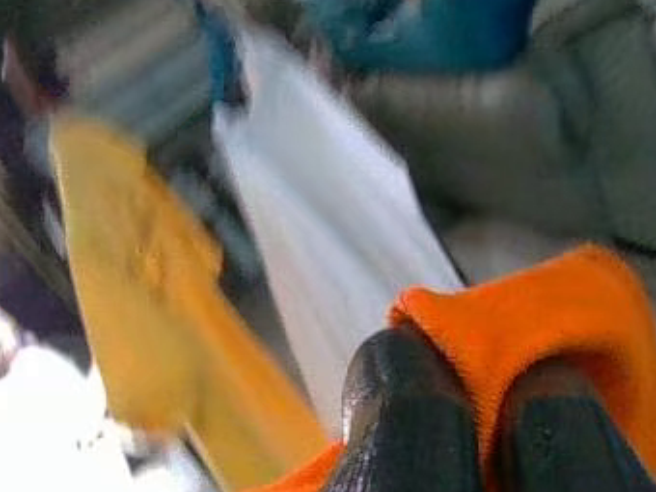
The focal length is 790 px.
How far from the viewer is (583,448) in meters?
0.07

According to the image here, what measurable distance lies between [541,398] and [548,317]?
1.9 cm

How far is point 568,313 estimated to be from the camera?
9.1 centimetres

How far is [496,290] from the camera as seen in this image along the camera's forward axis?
9.4 cm

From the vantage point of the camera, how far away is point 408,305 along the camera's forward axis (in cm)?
9.1

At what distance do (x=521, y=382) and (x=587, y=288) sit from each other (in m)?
0.03

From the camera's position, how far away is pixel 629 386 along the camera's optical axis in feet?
0.32

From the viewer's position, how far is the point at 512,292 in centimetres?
9.4

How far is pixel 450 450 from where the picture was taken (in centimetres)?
6.5

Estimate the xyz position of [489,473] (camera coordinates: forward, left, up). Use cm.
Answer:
(7.3, -1.6, -2.2)

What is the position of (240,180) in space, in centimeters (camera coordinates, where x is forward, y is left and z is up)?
(83.6, 9.0, 6.6)

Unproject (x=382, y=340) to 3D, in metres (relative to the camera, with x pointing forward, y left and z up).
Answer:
(0.088, -0.006, -0.011)

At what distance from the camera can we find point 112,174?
87.4cm

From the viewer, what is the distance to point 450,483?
0.06 metres
